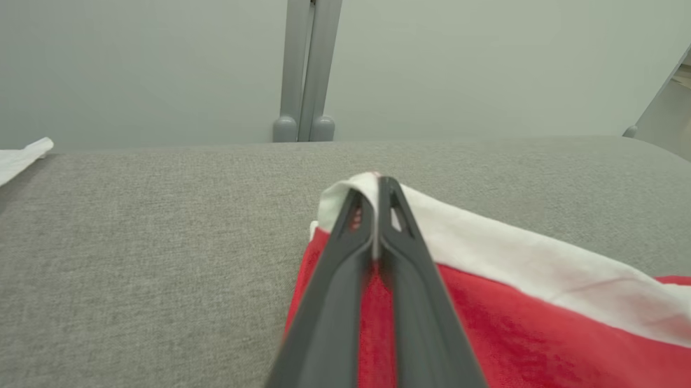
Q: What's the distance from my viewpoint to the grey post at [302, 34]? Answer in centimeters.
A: 49.7
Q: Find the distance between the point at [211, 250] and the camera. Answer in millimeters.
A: 181
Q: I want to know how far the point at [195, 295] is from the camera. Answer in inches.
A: 6.3
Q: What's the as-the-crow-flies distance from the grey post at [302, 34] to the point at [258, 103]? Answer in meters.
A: 0.128
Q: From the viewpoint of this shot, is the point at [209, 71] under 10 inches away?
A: No
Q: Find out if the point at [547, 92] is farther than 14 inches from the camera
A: Yes
